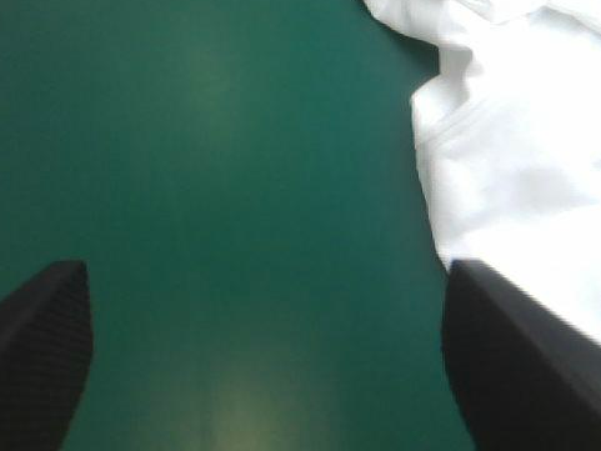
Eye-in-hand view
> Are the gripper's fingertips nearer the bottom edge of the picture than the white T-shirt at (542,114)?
Yes.
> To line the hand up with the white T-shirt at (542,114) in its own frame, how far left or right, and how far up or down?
It's 15.8 cm right and 3.9 cm down.
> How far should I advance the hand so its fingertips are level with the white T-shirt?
Close to 23.3 cm.
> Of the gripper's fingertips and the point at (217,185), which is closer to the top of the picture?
The point at (217,185) is closer to the top edge than the gripper's fingertips.
